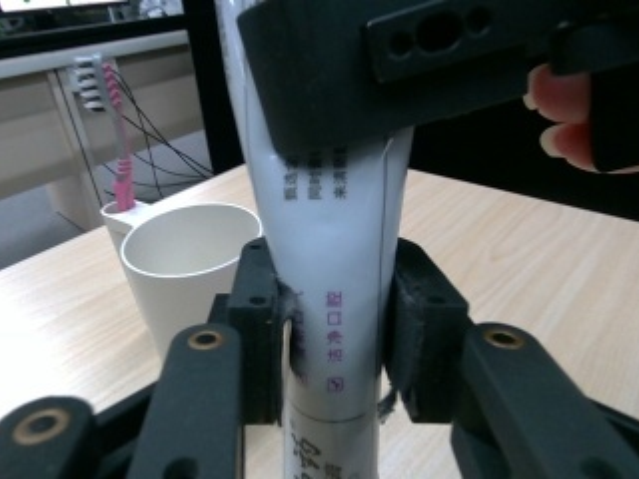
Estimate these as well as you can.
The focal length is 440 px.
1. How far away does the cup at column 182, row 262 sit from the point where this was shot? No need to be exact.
265 mm
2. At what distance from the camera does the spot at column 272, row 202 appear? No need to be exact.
77 mm
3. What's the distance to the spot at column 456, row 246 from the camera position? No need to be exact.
387 mm
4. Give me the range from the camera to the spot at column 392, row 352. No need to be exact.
90 mm
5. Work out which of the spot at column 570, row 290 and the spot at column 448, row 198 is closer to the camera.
the spot at column 570, row 290
